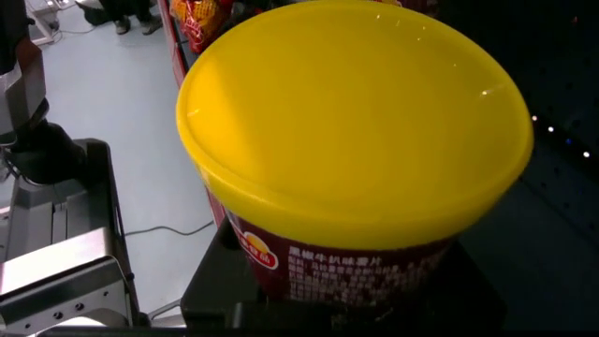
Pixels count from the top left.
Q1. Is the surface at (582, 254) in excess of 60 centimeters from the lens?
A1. No

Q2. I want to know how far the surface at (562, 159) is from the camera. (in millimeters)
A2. 269 millimeters

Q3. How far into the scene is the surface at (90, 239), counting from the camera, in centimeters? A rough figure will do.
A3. 45 centimeters

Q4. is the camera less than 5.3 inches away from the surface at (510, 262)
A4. No

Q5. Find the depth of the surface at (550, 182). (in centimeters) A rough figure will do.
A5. 28 centimeters

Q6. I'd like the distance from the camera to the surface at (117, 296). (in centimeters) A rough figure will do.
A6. 43 centimeters

